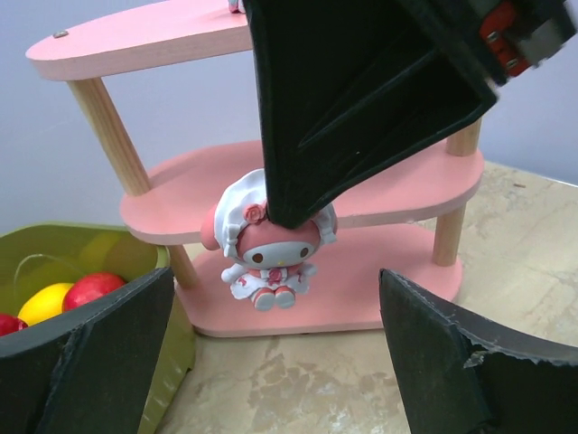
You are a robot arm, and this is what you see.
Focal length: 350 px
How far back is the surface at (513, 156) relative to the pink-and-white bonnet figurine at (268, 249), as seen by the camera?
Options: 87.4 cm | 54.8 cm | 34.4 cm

54.8 cm

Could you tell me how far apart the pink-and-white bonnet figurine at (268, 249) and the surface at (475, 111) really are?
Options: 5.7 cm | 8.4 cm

8.4 cm

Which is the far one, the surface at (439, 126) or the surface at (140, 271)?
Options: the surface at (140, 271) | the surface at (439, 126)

the surface at (140, 271)

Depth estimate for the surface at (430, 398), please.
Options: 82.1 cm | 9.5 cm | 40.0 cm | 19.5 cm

9.5 cm

